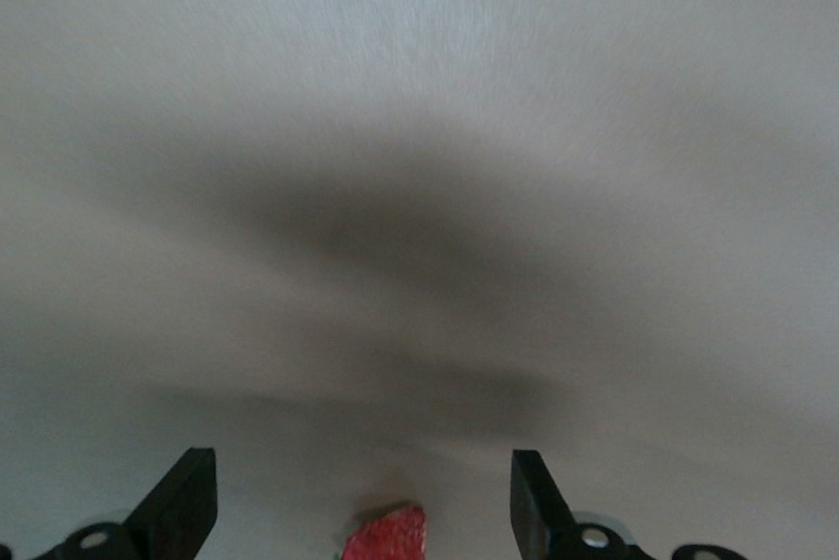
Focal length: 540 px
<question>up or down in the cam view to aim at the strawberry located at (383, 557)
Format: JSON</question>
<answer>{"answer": "down"}</answer>
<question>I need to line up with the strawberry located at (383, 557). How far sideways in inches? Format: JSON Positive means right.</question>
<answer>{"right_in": 0.2}</answer>
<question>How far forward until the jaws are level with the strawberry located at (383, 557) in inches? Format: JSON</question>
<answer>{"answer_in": 0.9}</answer>
